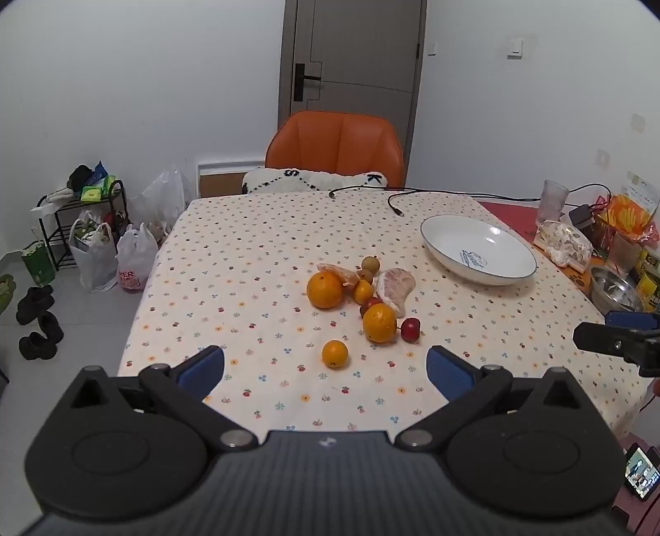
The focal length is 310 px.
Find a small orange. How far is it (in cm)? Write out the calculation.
Position in the image: (333, 353)
Opposite edges: (321, 354), (348, 354)
Apparent size = 348 - 321 = 27 px
Real size ≈ 2.5 cm
Distance from the camera = focal length × real size / apparent size = 310 × 2.5 / 27 = 28.7 cm
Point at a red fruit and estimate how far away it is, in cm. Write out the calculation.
Position in the image: (409, 328)
Opposite edges: (410, 317), (410, 343)
Apparent size = 343 - 317 = 26 px
Real size ≈ 2.7 cm
Distance from the camera = focal length × real size / apparent size = 310 × 2.7 / 26 = 32.2 cm
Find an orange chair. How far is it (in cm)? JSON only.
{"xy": [335, 145], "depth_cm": 102.1}
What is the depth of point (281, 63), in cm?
140.9
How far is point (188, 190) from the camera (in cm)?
152.9
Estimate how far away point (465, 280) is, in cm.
42.4
